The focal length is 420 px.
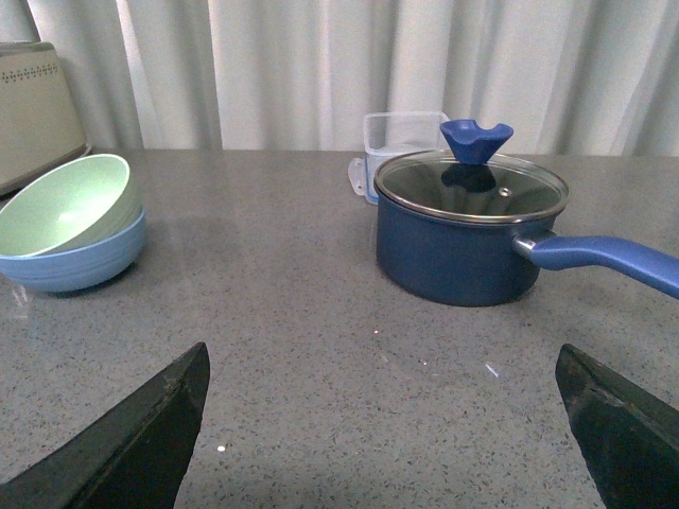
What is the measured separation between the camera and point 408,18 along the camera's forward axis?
25.39 inches

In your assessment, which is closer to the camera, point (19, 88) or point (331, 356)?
point (331, 356)

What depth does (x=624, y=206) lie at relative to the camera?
55.5cm

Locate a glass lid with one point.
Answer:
[470, 195]

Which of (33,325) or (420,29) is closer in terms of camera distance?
(33,325)

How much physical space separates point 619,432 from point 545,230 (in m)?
0.28

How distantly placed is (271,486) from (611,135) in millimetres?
784

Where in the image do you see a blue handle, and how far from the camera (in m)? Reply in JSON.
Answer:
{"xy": [609, 261], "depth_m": 0.261}

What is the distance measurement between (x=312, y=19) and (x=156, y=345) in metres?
0.57

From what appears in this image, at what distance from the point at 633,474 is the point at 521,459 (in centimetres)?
18.6

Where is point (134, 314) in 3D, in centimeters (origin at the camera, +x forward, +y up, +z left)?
(35.7, -4.6, 17.4)

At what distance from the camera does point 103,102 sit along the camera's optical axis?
2.443ft

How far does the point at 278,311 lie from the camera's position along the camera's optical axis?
358mm

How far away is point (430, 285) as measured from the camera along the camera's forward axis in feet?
1.18

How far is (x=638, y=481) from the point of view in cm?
7.6

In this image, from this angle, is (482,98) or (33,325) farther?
(482,98)

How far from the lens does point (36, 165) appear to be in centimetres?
60.5

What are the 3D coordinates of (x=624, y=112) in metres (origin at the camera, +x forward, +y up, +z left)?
(0.698, 0.245, -0.475)

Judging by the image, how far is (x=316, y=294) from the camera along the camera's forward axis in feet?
1.24
